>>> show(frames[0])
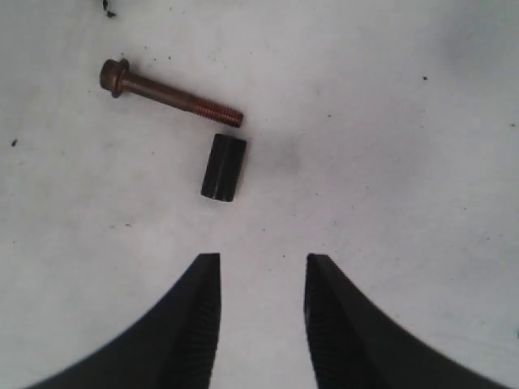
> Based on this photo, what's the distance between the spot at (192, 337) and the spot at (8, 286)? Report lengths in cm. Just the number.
23.5
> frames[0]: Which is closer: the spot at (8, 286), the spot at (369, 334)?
spot at (369, 334)
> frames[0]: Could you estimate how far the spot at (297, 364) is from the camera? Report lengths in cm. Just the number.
25.4
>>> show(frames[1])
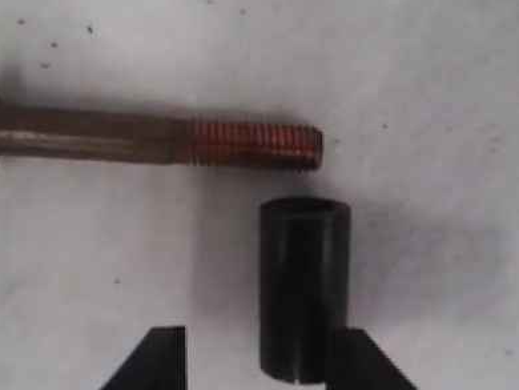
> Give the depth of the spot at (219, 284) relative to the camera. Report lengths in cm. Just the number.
16.4
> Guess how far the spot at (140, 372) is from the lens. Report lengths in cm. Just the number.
9.6
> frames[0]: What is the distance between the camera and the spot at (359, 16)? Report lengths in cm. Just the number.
29.5
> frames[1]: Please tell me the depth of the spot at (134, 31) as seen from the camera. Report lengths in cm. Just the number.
15.8
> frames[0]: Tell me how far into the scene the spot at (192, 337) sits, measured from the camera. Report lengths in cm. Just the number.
7.8
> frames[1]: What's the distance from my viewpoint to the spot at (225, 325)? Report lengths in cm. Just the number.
16.5
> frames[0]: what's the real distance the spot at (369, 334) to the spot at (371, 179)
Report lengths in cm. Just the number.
20.9
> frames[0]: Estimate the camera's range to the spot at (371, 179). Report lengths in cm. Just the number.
27.4
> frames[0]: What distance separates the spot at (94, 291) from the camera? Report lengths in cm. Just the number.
25.8
